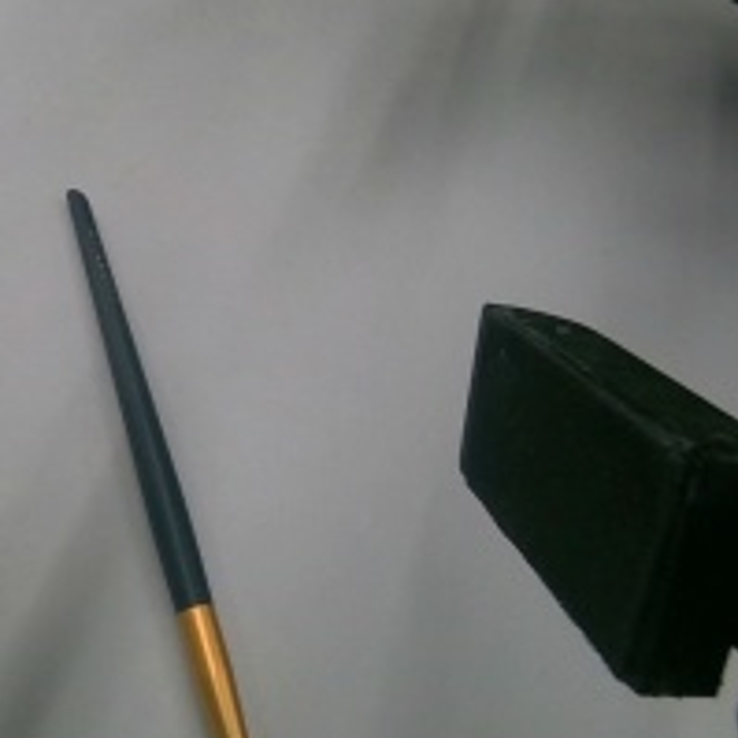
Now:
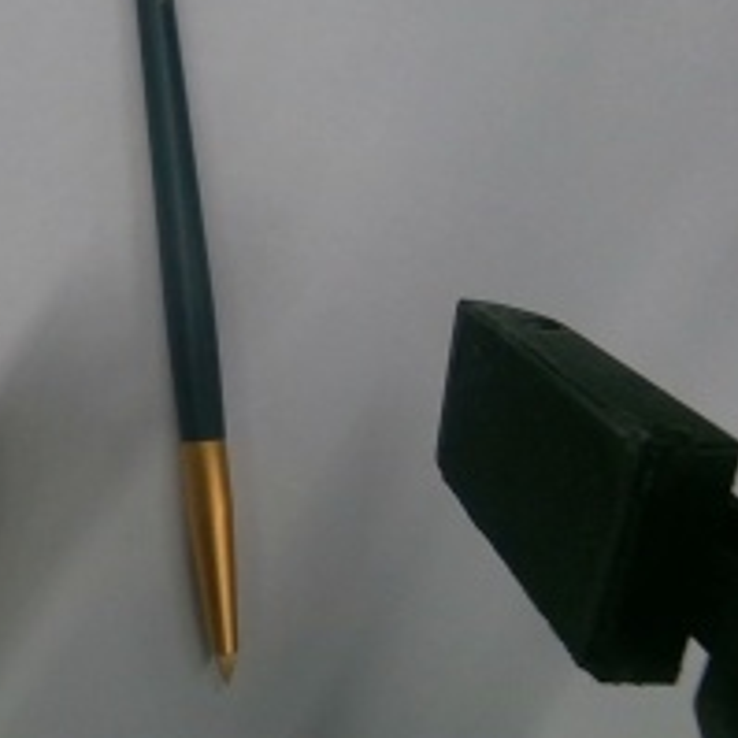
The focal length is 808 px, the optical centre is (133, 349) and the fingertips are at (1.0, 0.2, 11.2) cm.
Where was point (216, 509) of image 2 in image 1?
[216, 676]
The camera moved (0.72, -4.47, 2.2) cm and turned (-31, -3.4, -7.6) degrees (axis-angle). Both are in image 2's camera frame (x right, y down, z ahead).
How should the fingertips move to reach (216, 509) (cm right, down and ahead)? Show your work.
Same point in image 1: (216, 676)
Lens distortion: small
Without the rotation = (216, 676) rotated by (31, 3.4, 7.6) degrees = (246, 234)
Shift in y = 234 − 509 = -275 px
Pixels from centre = 234 − 349 = -115 px
Depth = (focal length × move down − pixels from centre × move ahead) ÷ shift = (808 × (-4.47) − (-115) × 2.2) ÷ (-275) = (-3611.76 − (-253)) ÷ (-275) = -3358.76 ÷ (-275) = 12.2 cm
Right of the camera = (x − centre x) × depth ÷ focal length = (216 − 133) × 12.2 ÷ 808 = 1.3 cm
Down from the camera = (y − centre y) × depth ÷ focal length = (509 − 349) × 12.2 ÷ 808 = 2.4 cm
From the fingertips = (right, down, depth) − fingertips = (1.3, 2.4, 12.2) − (1.0, 0.2, 11.2) = (0.3, 2.2, 1.0) cm
Would the fingertips close on that exact spot? no
